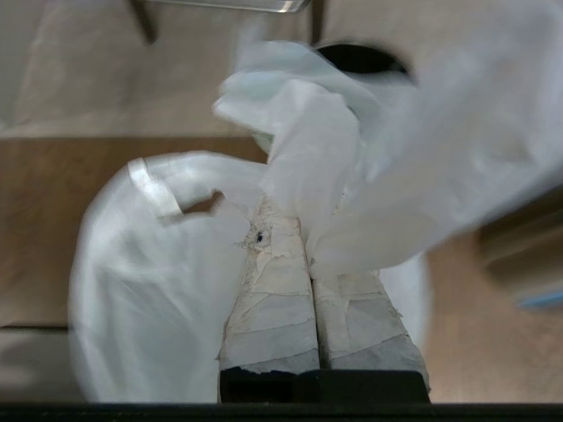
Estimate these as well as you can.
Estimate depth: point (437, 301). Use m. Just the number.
0.715
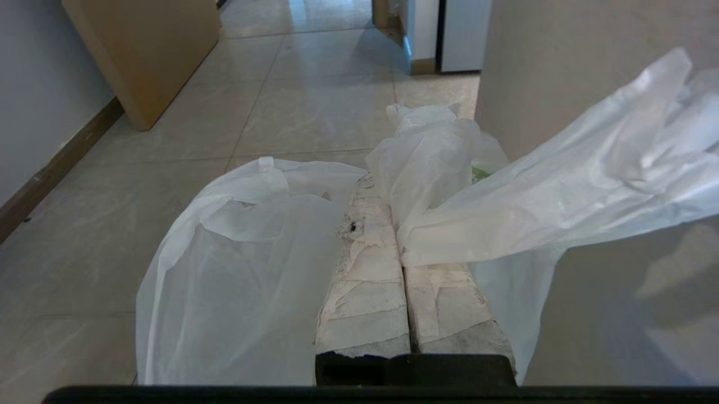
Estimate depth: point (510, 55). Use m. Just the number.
0.349
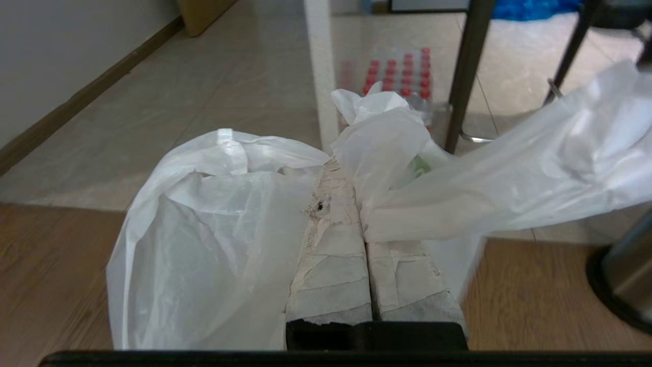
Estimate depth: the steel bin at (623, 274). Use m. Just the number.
0.689
